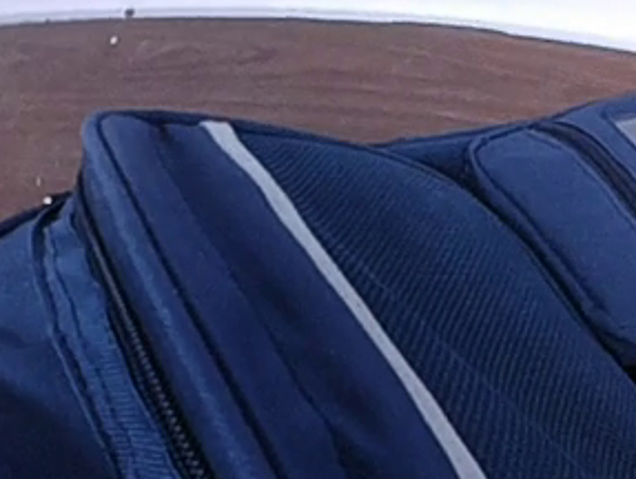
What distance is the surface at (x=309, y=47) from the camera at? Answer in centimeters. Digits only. 53.1
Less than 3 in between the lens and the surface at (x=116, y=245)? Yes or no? No
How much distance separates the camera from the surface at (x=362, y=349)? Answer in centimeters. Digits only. 15.2
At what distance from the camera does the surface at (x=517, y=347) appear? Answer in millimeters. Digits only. 178
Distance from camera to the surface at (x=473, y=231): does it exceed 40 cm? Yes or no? No
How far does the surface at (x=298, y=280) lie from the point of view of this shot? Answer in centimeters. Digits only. 16.5
